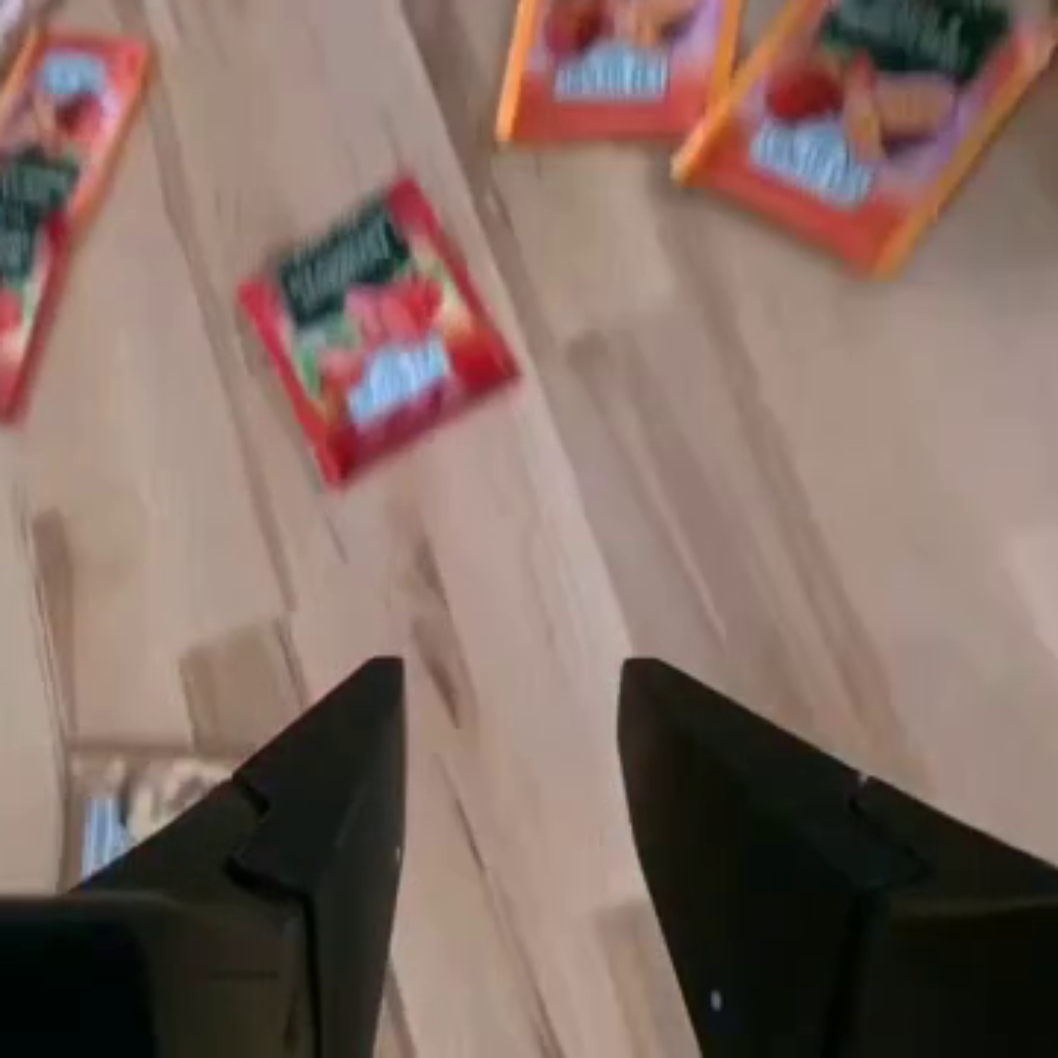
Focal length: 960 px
<question>Give me the width of the red strawberry sachet at pixel column 365, row 310, please. I need it in centimeters.</question>
<answer>6.3 cm</answer>
<question>What is the distance between the camera and the red strawberry sachet at pixel column 365, row 310 in centimeters?</question>
<answer>28.4 cm</answer>
